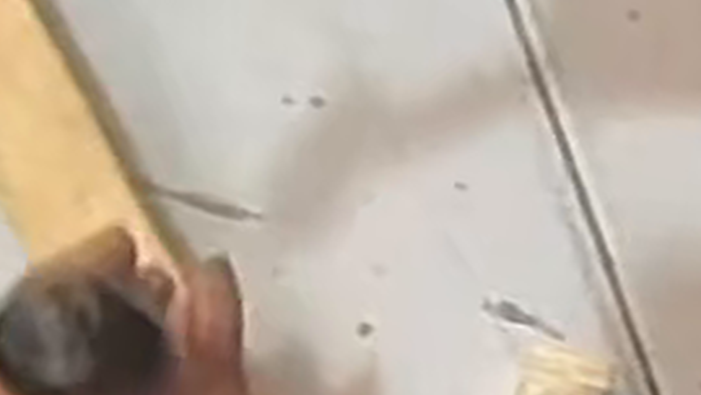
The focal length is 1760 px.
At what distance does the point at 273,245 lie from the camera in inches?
23.24

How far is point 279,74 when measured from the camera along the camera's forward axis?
607mm

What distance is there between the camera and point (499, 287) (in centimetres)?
58.1

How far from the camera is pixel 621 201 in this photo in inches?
23.17

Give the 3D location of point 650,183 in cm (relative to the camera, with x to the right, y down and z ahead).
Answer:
(10.1, -0.5, 58.9)

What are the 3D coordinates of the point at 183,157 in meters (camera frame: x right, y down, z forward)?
(-0.056, -0.013, 0.602)

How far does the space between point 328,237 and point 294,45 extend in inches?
2.72

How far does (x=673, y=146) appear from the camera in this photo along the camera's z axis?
59.2cm

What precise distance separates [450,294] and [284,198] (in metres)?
0.065

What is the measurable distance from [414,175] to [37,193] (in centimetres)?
12.8

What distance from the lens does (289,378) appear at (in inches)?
22.72

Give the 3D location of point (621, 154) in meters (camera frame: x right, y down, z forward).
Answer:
(0.092, -0.015, 0.593)

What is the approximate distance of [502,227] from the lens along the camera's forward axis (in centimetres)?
58.7

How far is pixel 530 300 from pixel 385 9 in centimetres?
11.4

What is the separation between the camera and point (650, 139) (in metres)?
0.593

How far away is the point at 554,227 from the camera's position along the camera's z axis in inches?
23.10

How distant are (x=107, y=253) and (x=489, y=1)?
0.883 feet
